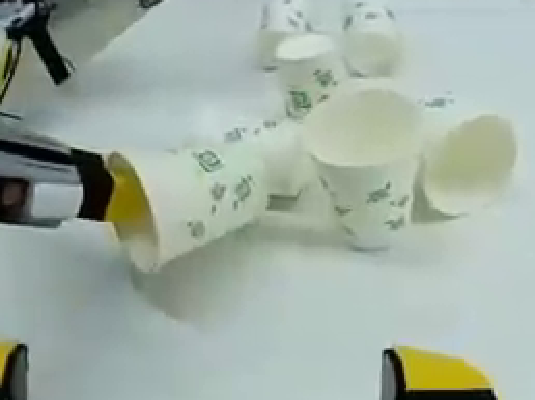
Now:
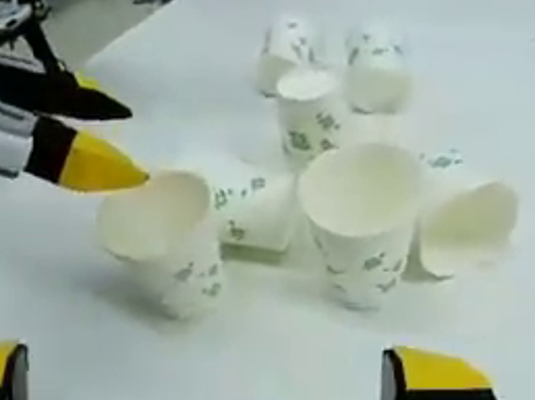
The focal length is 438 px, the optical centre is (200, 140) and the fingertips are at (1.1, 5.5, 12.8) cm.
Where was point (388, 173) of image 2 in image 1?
[387, 112]
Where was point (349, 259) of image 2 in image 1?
[356, 194]
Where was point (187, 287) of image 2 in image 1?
[200, 241]
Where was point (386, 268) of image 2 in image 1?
[393, 202]
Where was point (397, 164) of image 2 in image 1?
[394, 105]
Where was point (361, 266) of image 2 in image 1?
[368, 199]
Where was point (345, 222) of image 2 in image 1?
[348, 156]
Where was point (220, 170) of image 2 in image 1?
[226, 136]
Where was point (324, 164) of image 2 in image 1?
[324, 110]
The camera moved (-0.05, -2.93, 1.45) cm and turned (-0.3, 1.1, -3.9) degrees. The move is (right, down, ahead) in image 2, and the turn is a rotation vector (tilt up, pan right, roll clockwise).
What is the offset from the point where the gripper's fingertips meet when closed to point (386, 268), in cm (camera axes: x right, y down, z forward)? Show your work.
Same point in image 1: (393, 202)
Lens distortion: too large to triangulate
Depth ≈ 22.3 cm
Right of the camera ≈ 10.5 cm
Down from the camera ≈ 7.2 cm
Offset = (right, down, depth) - fingertips = (10.5, 7.2, 22.3) - (1.1, 5.5, 12.8) = (9.4, 1.7, 9.5) cm
Between the fingers? no
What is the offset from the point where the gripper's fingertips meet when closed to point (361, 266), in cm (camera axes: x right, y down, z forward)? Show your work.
Same point in image 1: (368, 199)
Lens distortion: too large to triangulate
Depth ≈ 22.1 cm
Right of the camera ≈ 8.8 cm
Down from the camera ≈ 6.9 cm
Offset = (right, down, depth) - fingertips = (8.8, 6.9, 22.1) - (1.1, 5.5, 12.8) = (7.7, 1.4, 9.3) cm
Between the fingers? no
